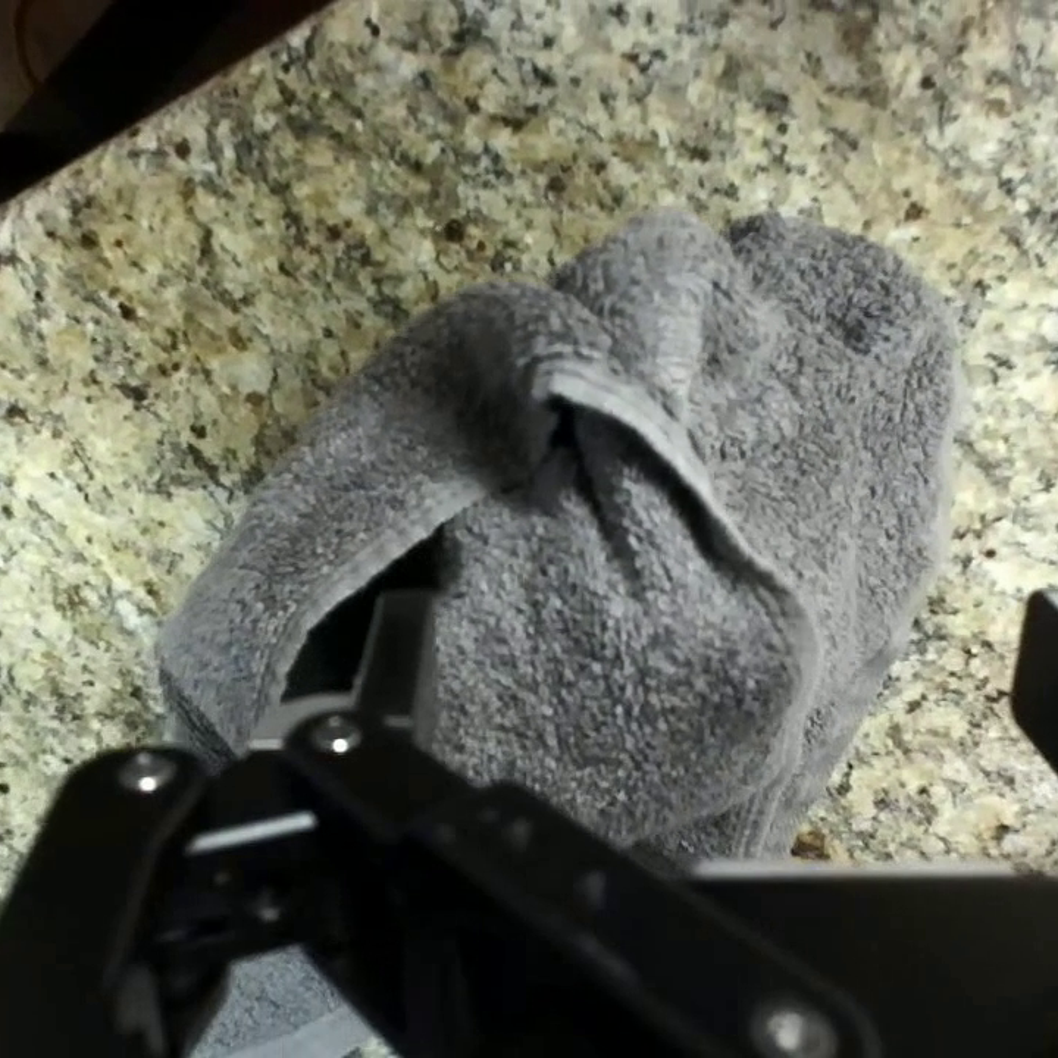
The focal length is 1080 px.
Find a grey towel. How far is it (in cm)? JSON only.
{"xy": [653, 428], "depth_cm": 18.8}
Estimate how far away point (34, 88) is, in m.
1.23
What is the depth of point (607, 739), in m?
0.21
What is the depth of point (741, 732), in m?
0.21
